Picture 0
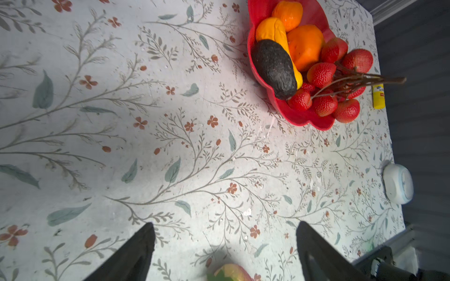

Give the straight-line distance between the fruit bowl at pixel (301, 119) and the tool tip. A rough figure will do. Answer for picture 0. 0.23 m
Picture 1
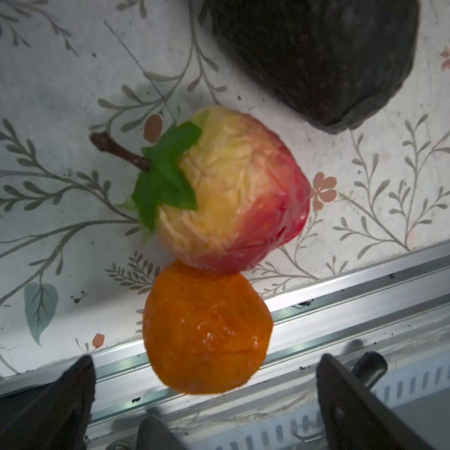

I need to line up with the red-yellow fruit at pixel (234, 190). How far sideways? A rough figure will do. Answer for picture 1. Right by 0.01 m
